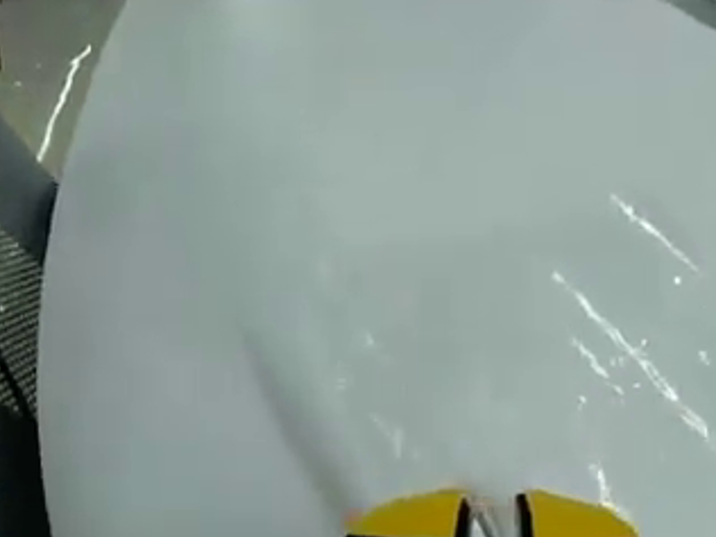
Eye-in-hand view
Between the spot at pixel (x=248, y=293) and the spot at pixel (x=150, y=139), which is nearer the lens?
the spot at pixel (x=248, y=293)
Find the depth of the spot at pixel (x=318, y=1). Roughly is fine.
~49 cm
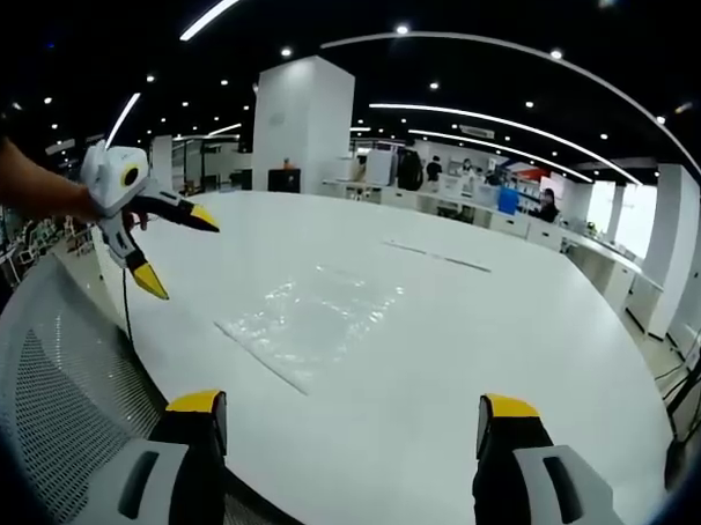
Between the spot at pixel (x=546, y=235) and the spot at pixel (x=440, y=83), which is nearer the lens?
the spot at pixel (x=546, y=235)
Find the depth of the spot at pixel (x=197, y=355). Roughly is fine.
~22 cm
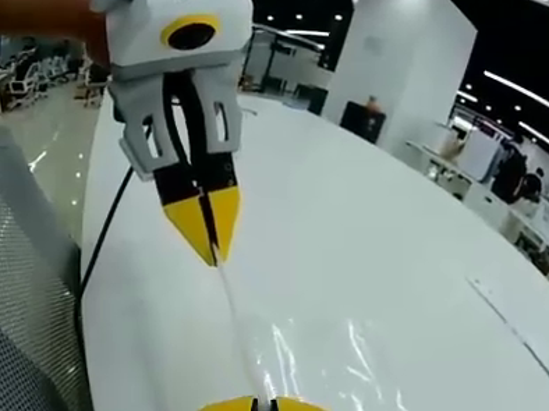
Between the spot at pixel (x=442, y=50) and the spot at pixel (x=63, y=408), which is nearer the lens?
the spot at pixel (x=63, y=408)
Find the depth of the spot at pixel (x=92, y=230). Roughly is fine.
~30 cm
